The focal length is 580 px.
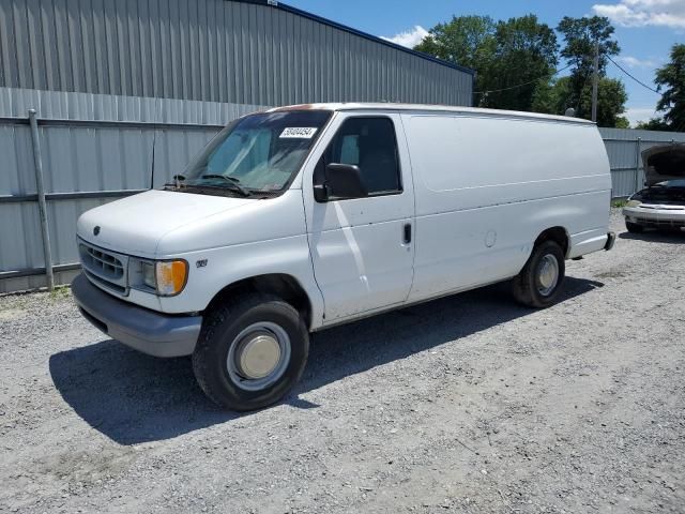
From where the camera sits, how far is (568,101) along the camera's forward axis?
6347cm

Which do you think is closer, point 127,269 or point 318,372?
point 127,269

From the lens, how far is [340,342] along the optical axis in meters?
5.71

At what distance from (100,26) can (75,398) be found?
30.2 ft

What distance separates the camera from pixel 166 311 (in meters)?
3.82

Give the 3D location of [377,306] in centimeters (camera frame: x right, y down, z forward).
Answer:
(30, 42, 496)

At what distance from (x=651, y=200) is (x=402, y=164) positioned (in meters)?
9.78

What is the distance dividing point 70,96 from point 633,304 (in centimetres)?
782

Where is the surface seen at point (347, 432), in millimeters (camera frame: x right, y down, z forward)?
(33, 1185, 3941)

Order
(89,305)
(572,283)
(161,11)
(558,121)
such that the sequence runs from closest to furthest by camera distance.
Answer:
(89,305), (558,121), (572,283), (161,11)

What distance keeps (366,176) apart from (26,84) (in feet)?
29.2

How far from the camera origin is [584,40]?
67.4 m

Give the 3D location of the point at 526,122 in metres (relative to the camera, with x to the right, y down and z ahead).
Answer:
(2.01, -1.47, 6.39)

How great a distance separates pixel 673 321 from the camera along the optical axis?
636cm

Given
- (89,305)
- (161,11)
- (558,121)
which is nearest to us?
(89,305)

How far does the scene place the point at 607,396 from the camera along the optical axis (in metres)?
4.49

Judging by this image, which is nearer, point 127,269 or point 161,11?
point 127,269

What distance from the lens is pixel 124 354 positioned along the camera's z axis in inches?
210

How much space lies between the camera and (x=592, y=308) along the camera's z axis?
691 cm

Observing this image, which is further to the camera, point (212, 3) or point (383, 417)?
point (212, 3)

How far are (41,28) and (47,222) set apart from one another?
5103 millimetres

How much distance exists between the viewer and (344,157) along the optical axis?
4.66 metres

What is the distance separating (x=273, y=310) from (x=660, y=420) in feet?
9.36
